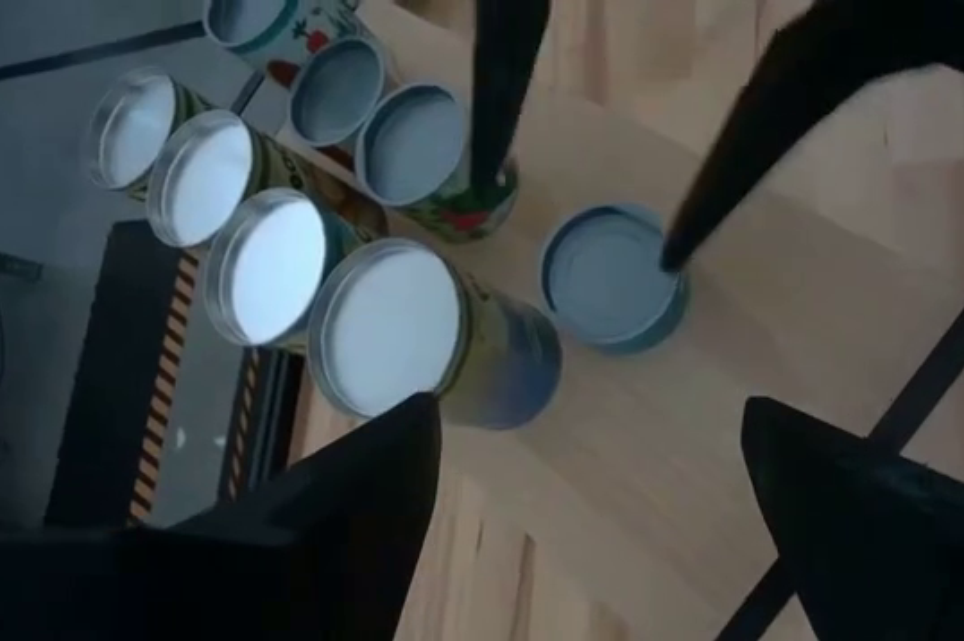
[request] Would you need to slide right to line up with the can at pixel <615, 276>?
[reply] yes
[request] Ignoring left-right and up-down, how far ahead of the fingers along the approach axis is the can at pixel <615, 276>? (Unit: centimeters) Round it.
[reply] Ignoring sideways offset, the can at pixel <615, 276> is ahead of the fingertips along the gripper's pointing direction by 15 centimeters.
